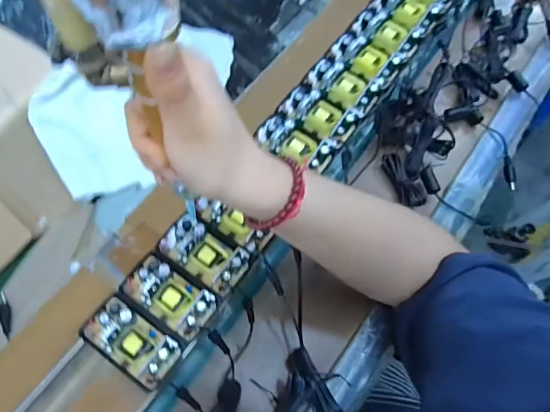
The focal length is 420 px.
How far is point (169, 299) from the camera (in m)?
0.351
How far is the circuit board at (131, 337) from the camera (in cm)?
34.7
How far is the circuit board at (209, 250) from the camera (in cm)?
37.9
